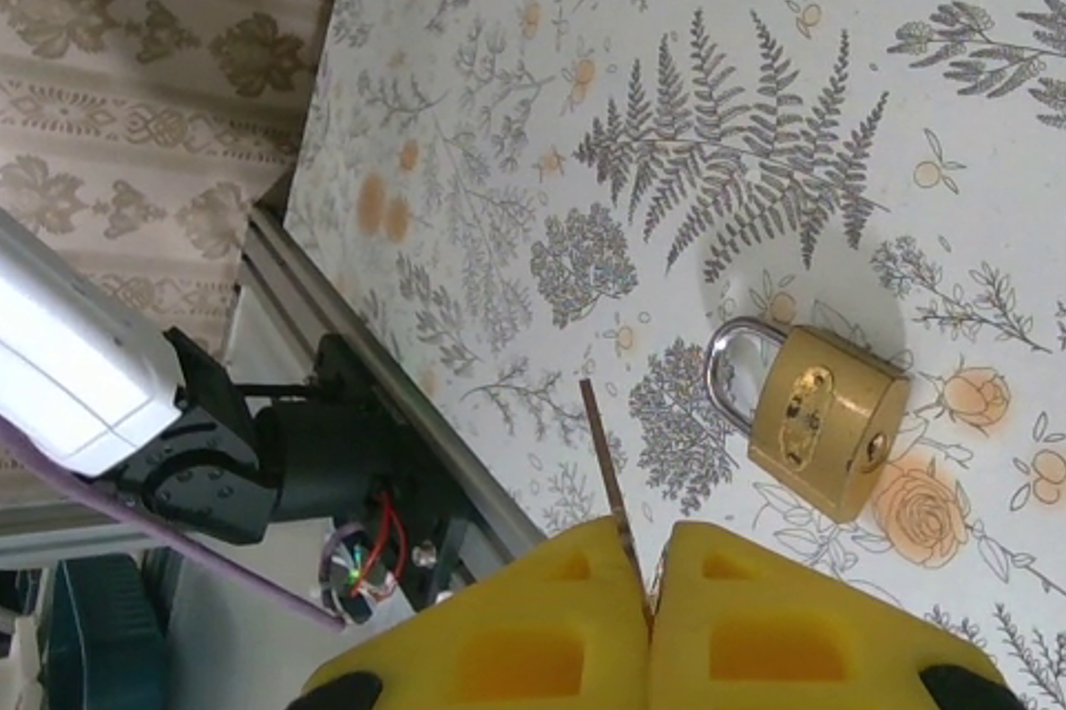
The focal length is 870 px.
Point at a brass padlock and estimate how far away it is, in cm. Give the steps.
Location: (821, 430)
Opposite edges: (765, 468), (832, 334)
Span in pixels = √((832 − 765)² + (468 − 334)²) = 150 px
True span ≈ 4.8 cm
Distance = focal length × true span ÷ span in pixels = 870 × 4.8 ÷ 150 = 27.8 cm
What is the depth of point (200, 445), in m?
0.40
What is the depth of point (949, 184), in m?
0.25
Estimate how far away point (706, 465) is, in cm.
31.2
